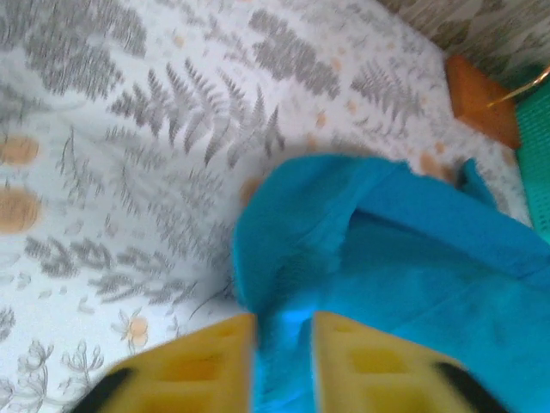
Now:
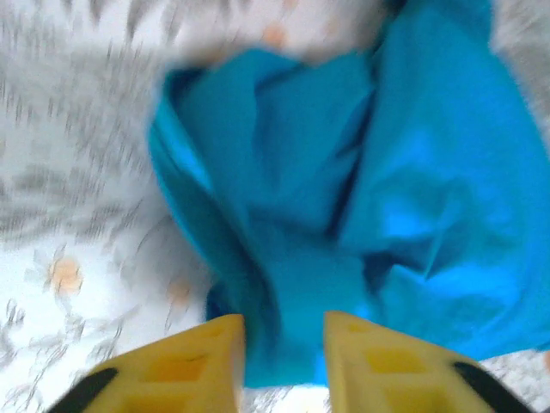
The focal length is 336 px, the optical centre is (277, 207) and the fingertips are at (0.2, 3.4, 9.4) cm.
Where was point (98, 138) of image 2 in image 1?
[175, 231]
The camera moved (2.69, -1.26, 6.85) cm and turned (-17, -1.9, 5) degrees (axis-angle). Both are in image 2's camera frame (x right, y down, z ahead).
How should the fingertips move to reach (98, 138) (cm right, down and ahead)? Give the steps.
In image 1: (175, 231)
Lens distortion: small
Corrected for the turn = (175, 231) rotated by (17, 1.9, -5) degrees = (183, 139)
Parallax in x = 183 - 98 = 85 px
Pixels from centre = 183 - 277 = -94 px
Depth = (focal length * move right - pixels from centre * move ahead) / parallax = (336 * 2.69 - (-94) * 6.85) / 85 = (903.84 - (-643.9)) / 85 = 1547.74 / 85 = 18.2 cm
Right of the camera = (x - centre x) * depth / focal length = (98 - 277) * 18.2 / 336 = -9.7 cm
Down from the camera = (y - centre y) * depth / focal length = (138 - 207) * 18.2 / 336 = -3.7 cm
Offset = (right, down, depth) - fingertips = (-9.7, -3.7, 18.2) - (0.2, 3.4, 9.4) = (-9.9, -7.1, 8.8) cm
Between the fingers? no
